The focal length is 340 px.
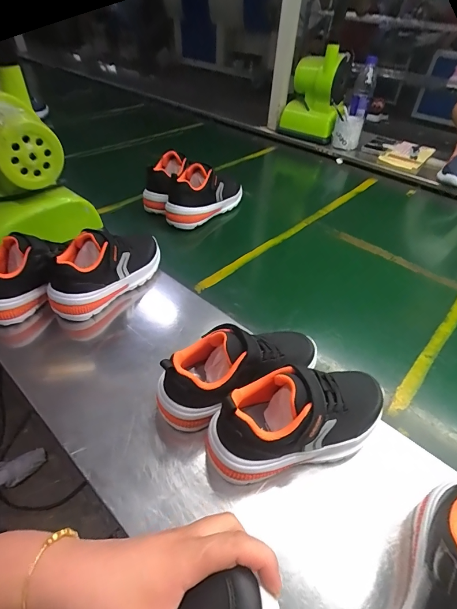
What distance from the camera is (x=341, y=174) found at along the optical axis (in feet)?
3.875

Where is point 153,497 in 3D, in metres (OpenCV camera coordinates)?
(-0.073, 0.188, 0.330)

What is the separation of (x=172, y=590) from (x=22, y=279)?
0.391 m

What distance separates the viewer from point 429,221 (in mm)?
989

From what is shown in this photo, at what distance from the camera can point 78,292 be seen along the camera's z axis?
46.1cm

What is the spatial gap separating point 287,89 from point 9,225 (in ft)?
3.439

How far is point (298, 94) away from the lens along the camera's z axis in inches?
45.11

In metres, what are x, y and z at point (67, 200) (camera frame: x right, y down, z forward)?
(-0.260, -0.167, 0.548)

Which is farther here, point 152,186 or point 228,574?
point 152,186

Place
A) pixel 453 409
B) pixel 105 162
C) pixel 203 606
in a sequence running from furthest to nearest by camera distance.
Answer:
pixel 105 162, pixel 453 409, pixel 203 606

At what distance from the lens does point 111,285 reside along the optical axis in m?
0.494

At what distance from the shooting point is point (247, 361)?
13.44 inches

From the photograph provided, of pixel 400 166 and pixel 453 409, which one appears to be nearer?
pixel 453 409

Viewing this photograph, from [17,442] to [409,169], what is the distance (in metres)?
1.487

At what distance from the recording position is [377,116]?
6.624 ft

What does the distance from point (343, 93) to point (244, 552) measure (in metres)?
1.259

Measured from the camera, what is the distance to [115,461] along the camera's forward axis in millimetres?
355

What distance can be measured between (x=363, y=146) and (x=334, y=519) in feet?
3.555

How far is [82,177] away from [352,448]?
3.459 ft

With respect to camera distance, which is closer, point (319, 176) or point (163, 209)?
point (163, 209)

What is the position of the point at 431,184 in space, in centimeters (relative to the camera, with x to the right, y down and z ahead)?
(56.6, -33.4, 94.5)

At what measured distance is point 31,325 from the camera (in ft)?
1.575

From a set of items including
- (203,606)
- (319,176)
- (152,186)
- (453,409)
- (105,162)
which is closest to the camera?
(203,606)
